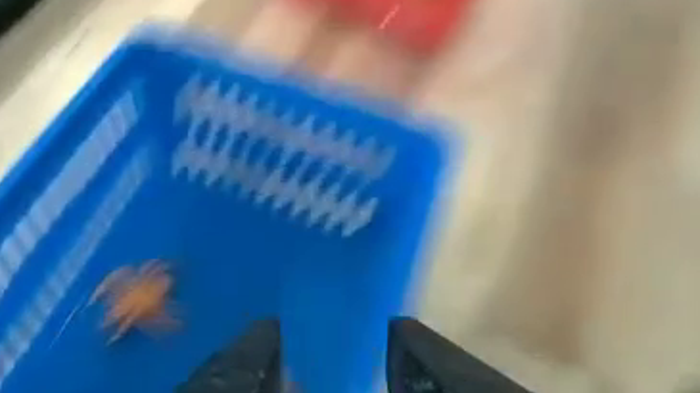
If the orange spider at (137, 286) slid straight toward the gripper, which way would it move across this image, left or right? right
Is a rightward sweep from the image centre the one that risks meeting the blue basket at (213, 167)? no
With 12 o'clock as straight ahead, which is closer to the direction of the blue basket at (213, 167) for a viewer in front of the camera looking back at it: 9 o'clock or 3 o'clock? 3 o'clock
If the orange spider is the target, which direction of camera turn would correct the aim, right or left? left
